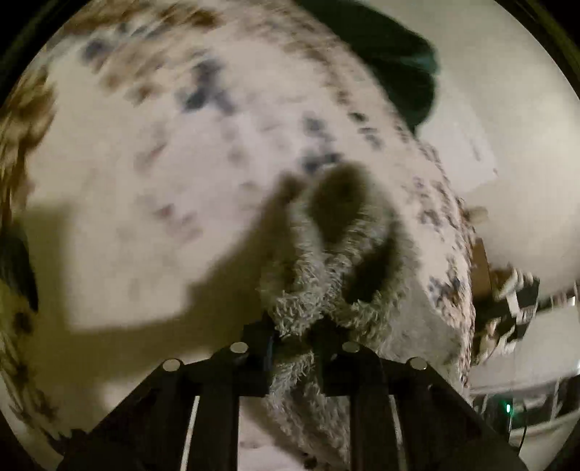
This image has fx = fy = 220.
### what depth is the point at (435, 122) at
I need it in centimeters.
The camera is 128.3 centimeters from the point at (435, 122).

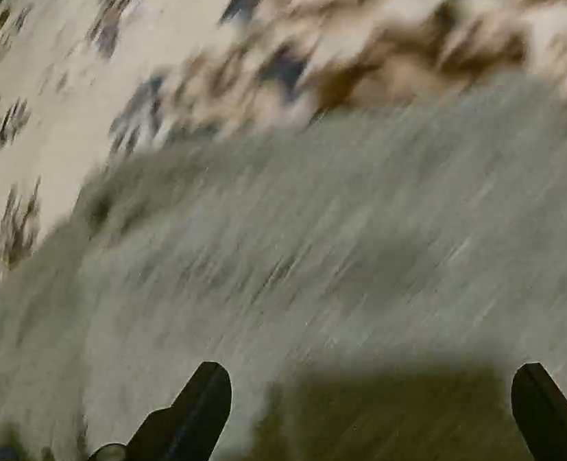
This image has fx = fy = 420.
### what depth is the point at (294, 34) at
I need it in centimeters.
The camera is 27.9 centimeters from the point at (294, 34).

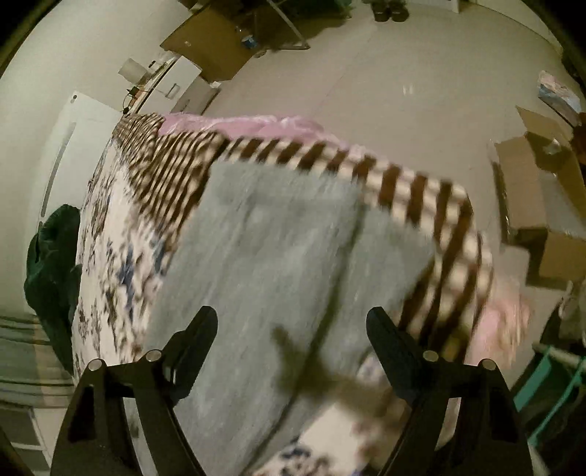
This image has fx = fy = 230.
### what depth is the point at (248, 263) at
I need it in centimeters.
The camera is 23.6 centimeters from the point at (248, 263).

